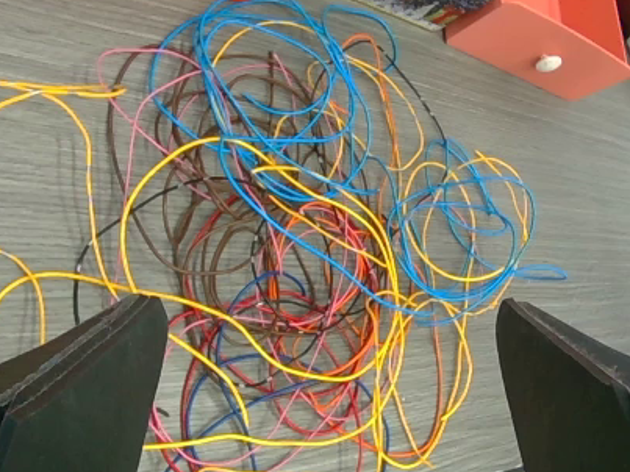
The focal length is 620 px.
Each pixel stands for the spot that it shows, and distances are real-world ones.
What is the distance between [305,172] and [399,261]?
84 mm

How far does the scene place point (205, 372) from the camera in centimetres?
30.3

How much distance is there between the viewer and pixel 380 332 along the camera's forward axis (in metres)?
0.375

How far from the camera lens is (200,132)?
33.5cm

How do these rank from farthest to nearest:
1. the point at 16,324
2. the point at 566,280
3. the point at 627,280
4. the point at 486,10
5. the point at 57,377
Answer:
the point at 627,280
the point at 566,280
the point at 486,10
the point at 16,324
the point at 57,377

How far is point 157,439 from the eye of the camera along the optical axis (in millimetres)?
282

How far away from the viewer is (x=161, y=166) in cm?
29.0

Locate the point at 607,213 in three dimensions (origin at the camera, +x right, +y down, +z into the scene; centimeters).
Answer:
(28.4, -2.2, 58.3)

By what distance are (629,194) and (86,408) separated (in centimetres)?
63.4

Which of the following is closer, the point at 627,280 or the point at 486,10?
the point at 486,10

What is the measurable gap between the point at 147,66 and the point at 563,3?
463 mm

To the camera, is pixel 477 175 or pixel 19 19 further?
pixel 477 175

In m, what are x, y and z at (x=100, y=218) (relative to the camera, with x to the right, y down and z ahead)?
(-0.100, -0.008, 0.292)

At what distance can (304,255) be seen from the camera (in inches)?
14.01

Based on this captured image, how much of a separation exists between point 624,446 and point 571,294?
0.466 m

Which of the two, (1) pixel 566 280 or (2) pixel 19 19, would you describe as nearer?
(2) pixel 19 19

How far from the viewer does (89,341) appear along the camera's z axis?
11.3cm

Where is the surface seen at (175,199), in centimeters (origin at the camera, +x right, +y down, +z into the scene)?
(-7.0, -1.9, 31.6)

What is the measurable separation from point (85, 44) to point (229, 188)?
0.326 ft

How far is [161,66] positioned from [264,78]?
0.061m

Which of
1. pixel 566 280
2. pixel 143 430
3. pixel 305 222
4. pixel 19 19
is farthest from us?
pixel 566 280

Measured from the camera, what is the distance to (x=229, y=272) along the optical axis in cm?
31.1

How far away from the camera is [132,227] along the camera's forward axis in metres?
0.299
